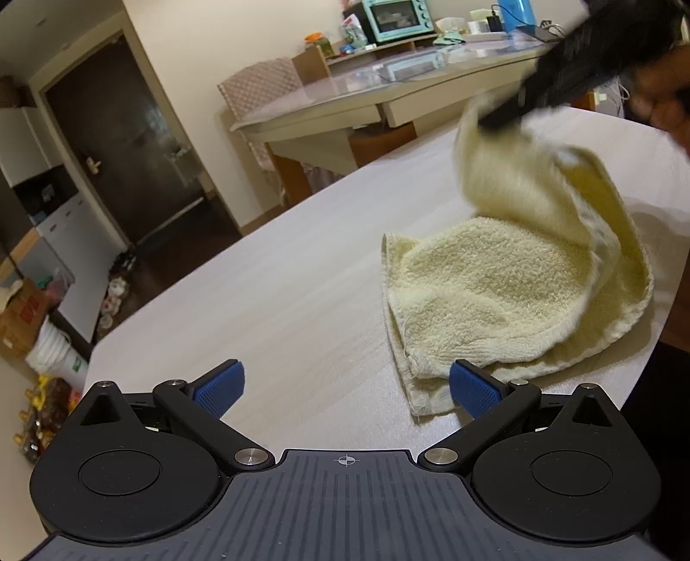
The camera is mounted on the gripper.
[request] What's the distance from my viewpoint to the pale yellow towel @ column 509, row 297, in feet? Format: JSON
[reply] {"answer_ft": 0.6}
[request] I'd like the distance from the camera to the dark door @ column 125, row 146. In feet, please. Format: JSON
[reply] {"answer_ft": 7.9}
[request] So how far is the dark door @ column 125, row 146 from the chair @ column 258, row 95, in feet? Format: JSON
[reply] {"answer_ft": 6.4}
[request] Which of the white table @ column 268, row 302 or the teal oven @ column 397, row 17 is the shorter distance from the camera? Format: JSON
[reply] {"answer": "white table"}
